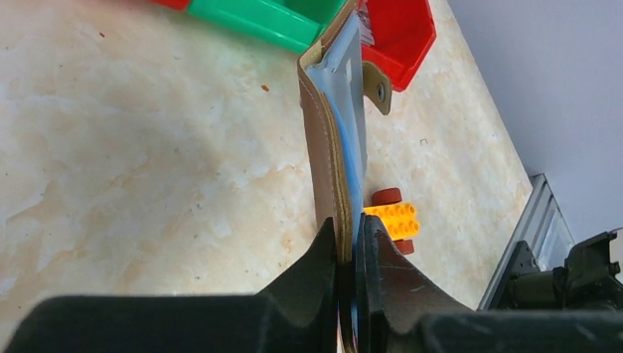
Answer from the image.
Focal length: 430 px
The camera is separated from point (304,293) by 0.082 m.
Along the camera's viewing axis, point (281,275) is 0.094 m out.
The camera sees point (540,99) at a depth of 0.708 m.
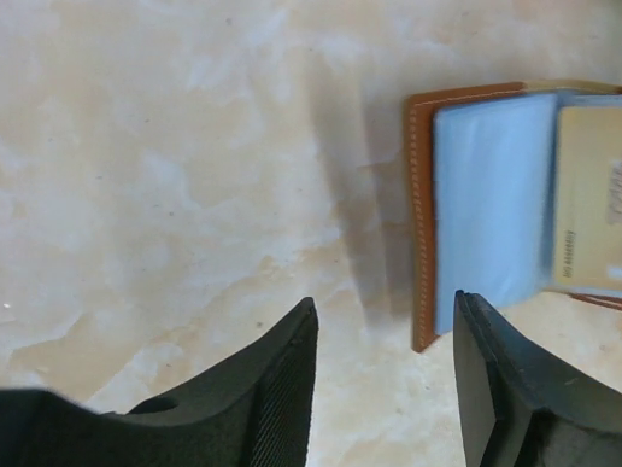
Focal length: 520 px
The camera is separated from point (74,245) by 0.212 m.
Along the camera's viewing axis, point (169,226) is 0.217 m out.
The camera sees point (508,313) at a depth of 0.245 m.
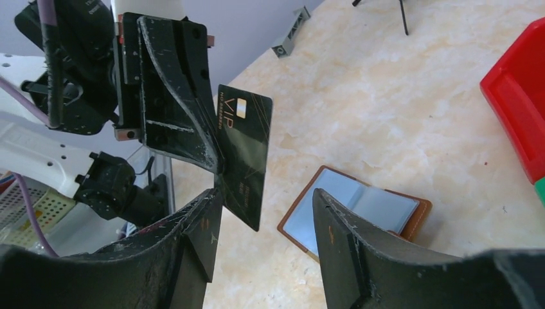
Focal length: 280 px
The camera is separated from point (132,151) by 0.780 m.
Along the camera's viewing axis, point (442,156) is 0.290 m out.
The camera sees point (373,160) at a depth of 0.335 m.
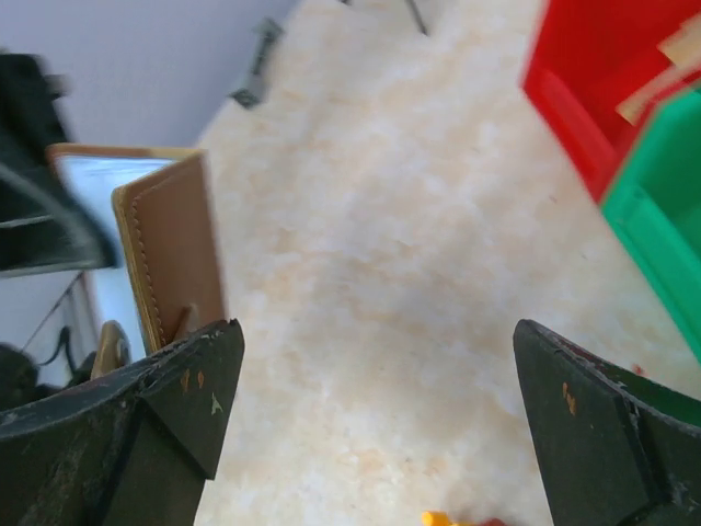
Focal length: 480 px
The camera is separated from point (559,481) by 0.107 m.
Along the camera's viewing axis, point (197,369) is 0.116 m out.
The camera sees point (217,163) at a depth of 0.634 m.
